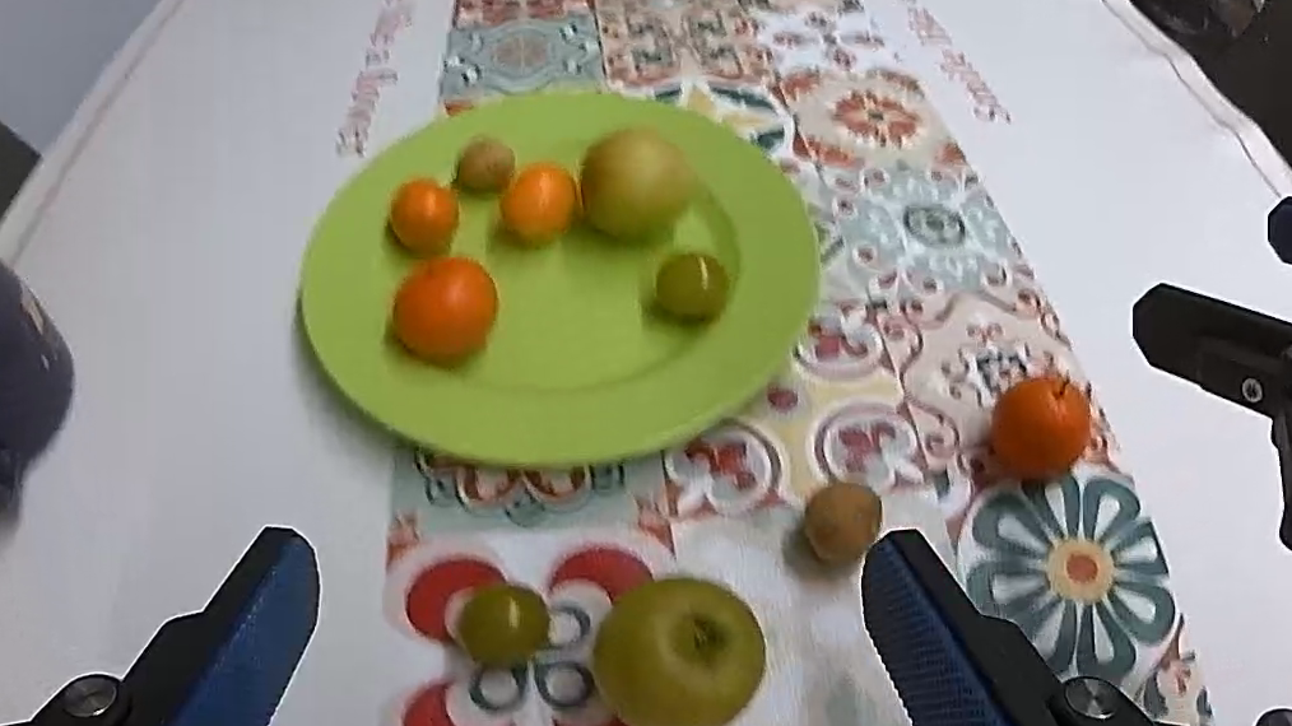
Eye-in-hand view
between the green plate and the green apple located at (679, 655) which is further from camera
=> the green plate
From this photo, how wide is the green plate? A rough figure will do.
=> 21 centimetres
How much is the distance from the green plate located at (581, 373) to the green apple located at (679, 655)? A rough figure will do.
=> 13 centimetres
